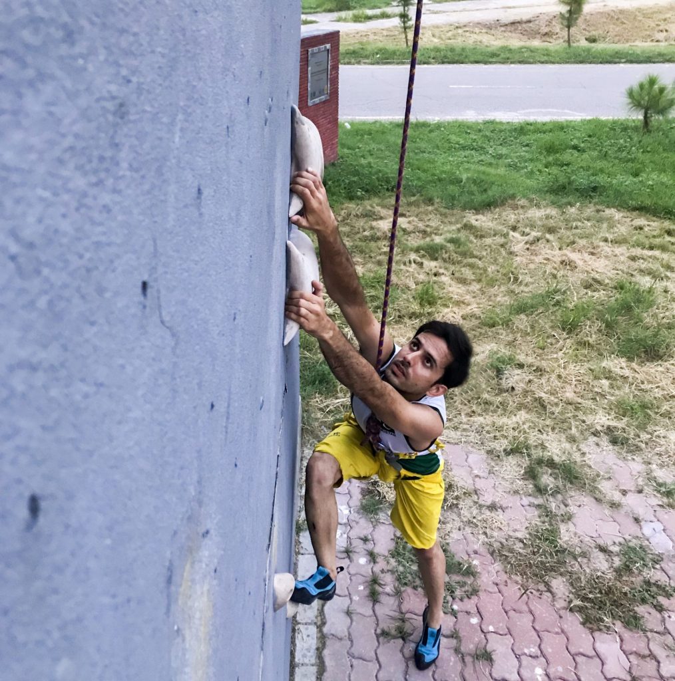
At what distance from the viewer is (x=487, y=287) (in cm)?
571

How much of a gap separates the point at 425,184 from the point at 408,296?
9.44ft

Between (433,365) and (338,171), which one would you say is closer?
(433,365)

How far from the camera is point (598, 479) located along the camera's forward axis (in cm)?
365

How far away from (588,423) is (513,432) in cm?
52

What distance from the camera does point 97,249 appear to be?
0.35 meters

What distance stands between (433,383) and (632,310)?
3655 mm

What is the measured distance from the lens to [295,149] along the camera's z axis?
167 cm

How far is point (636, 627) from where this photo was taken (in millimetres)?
2787

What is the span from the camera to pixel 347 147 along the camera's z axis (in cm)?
906

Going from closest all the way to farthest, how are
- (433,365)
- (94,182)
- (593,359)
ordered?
(94,182) → (433,365) → (593,359)

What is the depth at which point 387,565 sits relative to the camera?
3.06 meters

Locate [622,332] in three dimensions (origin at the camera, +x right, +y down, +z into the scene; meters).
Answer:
(2.22, -0.07, 4.98)

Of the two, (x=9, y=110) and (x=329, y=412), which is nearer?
(x=9, y=110)

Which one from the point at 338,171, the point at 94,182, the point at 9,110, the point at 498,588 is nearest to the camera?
the point at 9,110

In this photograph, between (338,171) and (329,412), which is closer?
(329,412)

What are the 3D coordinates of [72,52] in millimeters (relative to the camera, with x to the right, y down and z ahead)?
(-132, -143, 317)

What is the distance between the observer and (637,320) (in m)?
5.09

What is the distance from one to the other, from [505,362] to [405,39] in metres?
12.8

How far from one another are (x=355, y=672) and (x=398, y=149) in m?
7.61

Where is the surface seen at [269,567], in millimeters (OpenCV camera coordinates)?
(-145, 483, 1355)

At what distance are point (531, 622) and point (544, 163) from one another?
7.11 metres

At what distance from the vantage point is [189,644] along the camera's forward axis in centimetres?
54
